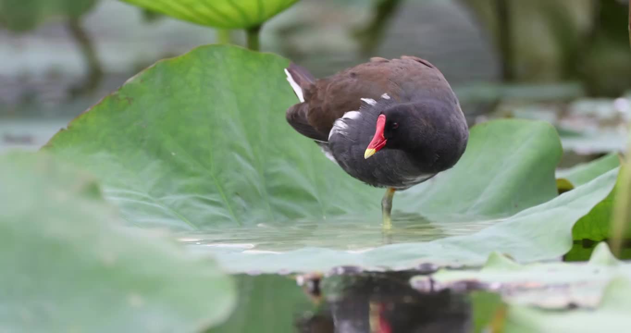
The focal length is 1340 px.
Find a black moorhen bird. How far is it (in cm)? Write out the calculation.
Position in the image: (382, 121)
Endpoints: (291, 87), (466, 144)
Apparent span = √((466 - 291)² + (144 - 87)²) = 184 px
True span ≈ 21.0 cm
Depth = focal length · true span / apparent span = 1340 · 21.0 / 184 = 152.9 cm
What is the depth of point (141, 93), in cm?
144.2
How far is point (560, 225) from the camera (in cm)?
117.6
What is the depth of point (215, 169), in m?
1.431
